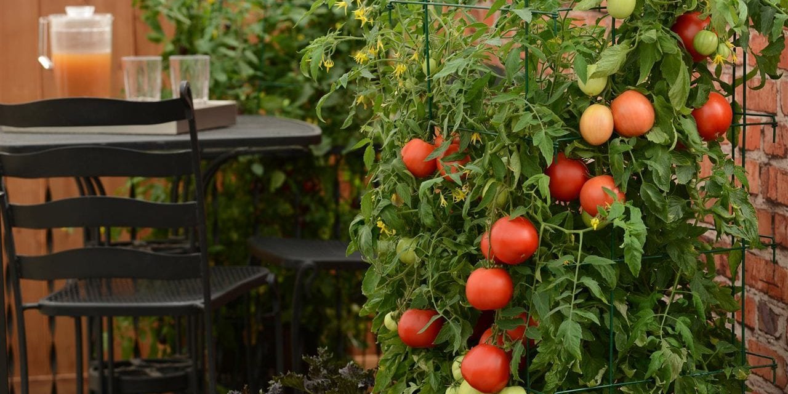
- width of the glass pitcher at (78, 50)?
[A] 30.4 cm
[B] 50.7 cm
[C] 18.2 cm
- [C] 18.2 cm
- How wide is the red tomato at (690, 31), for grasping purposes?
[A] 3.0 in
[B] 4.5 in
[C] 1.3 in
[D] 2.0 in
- [A] 3.0 in
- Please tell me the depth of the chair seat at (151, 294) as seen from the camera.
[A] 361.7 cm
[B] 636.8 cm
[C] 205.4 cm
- [A] 361.7 cm
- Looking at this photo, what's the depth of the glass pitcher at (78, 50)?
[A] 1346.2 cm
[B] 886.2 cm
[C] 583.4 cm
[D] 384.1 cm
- [D] 384.1 cm
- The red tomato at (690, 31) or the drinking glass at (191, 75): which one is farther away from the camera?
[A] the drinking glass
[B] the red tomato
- [A] the drinking glass
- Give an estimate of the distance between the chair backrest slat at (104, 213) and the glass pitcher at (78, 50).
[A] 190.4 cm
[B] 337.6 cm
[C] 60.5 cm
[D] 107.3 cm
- [C] 60.5 cm
